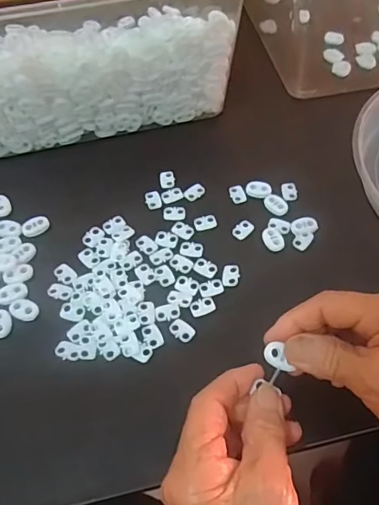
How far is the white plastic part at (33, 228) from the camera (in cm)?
38.6
